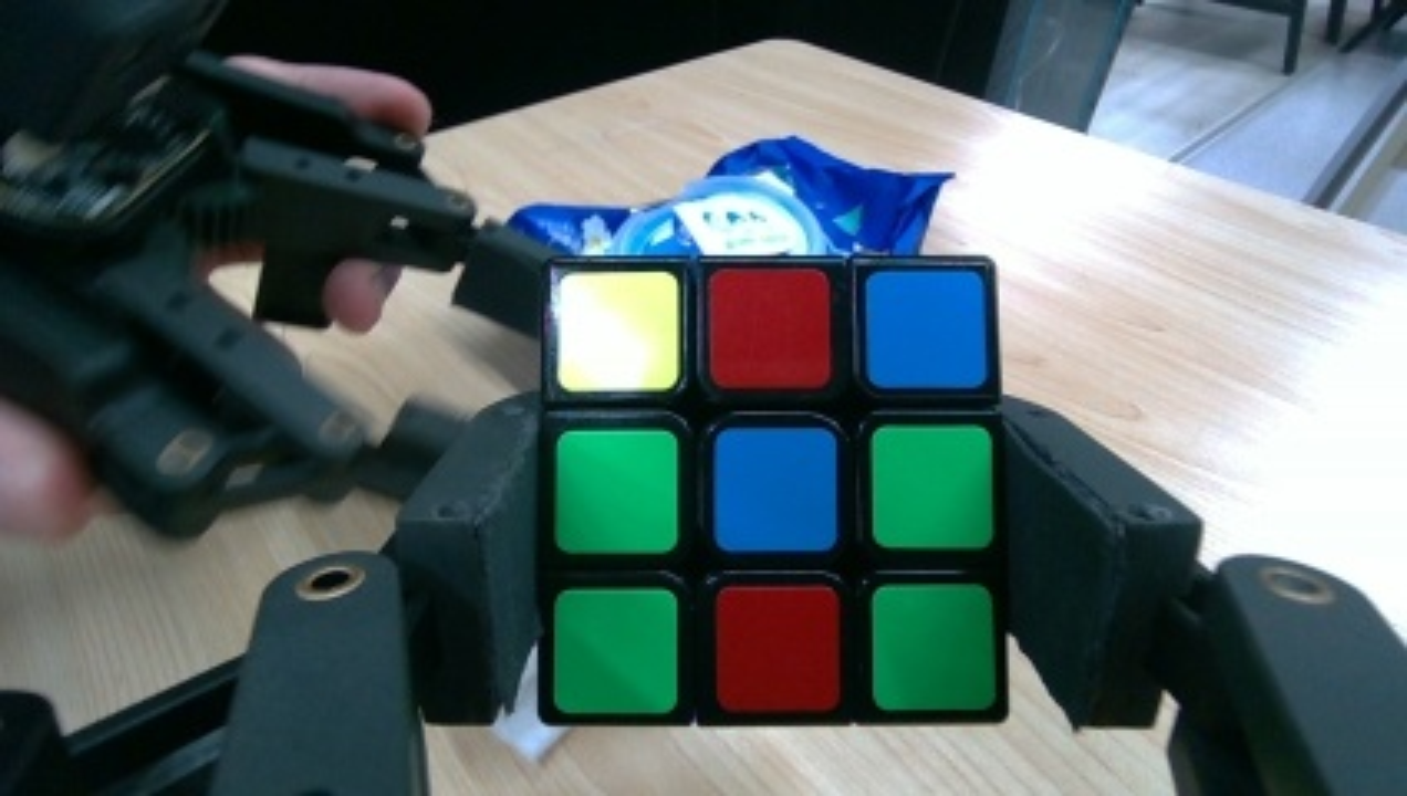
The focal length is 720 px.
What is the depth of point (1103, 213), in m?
0.397
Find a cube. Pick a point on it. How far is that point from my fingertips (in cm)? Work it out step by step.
Where the fingertips would meet: pixel (758, 439), depth ≈ 11.2 cm
Cube: pixel (771, 489), depth ≈ 8.5 cm
Ahead = object depth - fingertip depth = 8.5 - 11.2 = -2.7 cm
Right of the fingertips ≈ -0.1 cm
Down from the fingertips ≈ 0.4 cm
Straight-line distance = √(ahead² + right² + down²) = √((-2.7)² + (-0.1)² + 0.4²) = 2.7 cm
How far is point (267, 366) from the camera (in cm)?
12.3
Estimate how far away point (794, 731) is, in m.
0.188
